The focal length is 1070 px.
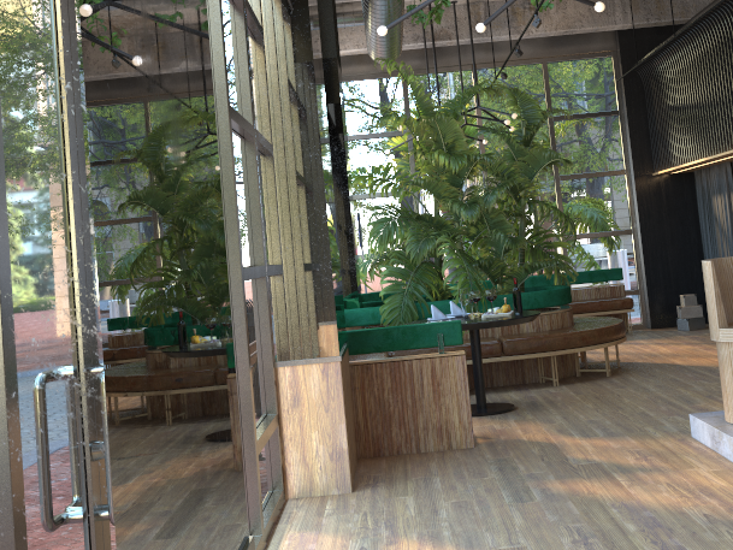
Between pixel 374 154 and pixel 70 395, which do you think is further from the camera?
pixel 374 154

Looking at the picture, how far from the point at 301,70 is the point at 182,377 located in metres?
4.68

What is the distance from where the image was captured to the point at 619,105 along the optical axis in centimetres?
1433

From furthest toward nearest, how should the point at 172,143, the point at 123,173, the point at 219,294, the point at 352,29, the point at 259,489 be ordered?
the point at 352,29 → the point at 259,489 → the point at 219,294 → the point at 172,143 → the point at 123,173

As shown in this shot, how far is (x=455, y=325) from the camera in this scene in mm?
7299

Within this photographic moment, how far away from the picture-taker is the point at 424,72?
1438 centimetres

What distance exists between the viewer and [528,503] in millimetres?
5632

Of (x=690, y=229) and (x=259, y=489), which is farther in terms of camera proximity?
(x=690, y=229)

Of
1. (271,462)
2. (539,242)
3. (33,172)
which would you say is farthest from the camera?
(539,242)

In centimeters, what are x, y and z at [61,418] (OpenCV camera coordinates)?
(-37, 17, 132)

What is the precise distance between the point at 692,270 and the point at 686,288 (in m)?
0.25

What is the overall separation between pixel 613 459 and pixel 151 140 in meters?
5.31

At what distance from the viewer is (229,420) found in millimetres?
2214

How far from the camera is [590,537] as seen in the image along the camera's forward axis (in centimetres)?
491

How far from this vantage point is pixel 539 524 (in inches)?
206

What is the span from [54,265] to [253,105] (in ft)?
16.6

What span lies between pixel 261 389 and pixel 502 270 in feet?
16.4

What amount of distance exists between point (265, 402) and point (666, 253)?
364 inches

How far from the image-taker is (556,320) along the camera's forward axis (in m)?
10.3

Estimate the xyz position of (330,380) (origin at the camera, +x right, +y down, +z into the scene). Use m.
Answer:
(-0.21, 0.60, 6.29)

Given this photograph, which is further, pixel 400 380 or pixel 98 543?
pixel 400 380

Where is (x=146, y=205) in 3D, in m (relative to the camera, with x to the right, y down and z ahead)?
(-0.33, -0.11, 1.60)

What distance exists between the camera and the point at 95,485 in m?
1.32
